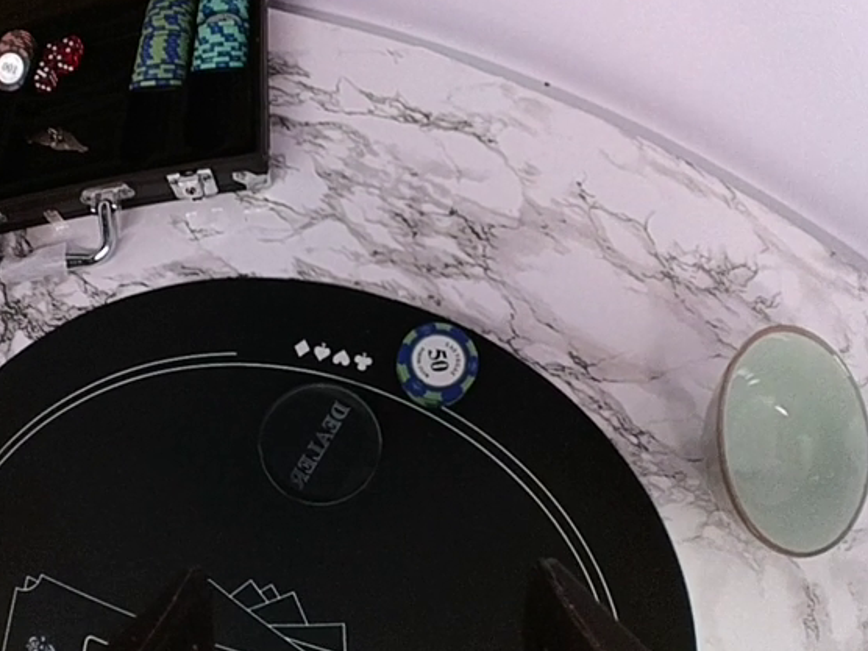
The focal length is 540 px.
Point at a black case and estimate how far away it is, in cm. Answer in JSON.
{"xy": [195, 139], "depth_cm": 31.1}
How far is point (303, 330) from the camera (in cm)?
28.7
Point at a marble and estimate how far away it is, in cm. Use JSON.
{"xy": [437, 186], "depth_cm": 32.7}
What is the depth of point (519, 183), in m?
0.330
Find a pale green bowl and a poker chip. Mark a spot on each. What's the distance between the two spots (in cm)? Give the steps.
Pale green bowl: at (789, 412), depth ≈ 23.7 cm
Poker chip: at (437, 356), depth ≈ 26.5 cm
Difference across the image ≈ 20.7 cm
Depth difference = 26.5 - 23.7 = 2.8 cm
Straight-line distance = sqrt(difference across the image^2 + depth difference^2) = sqrt(20.7^2 + 2.8^2) = 20.9 cm
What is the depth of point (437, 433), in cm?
26.7
